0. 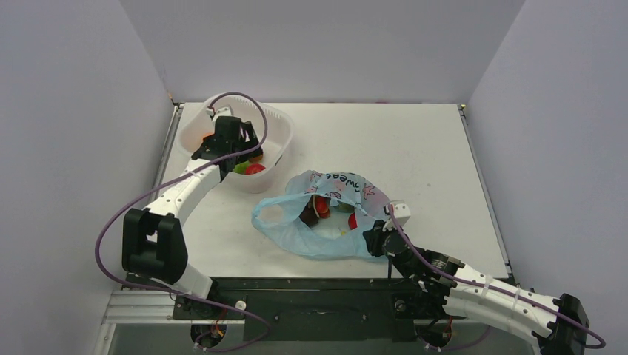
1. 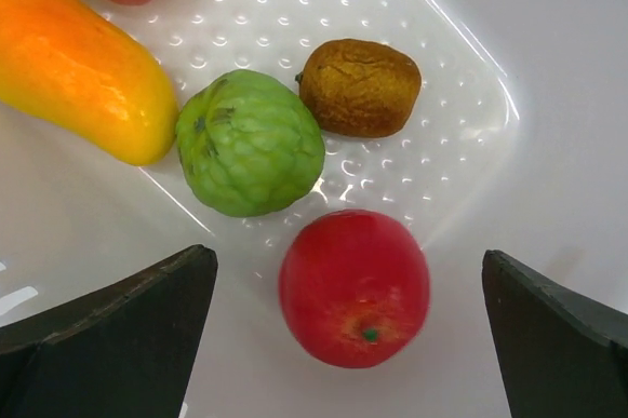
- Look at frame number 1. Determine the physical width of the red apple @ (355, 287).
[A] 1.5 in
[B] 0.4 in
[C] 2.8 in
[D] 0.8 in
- [C] 2.8 in
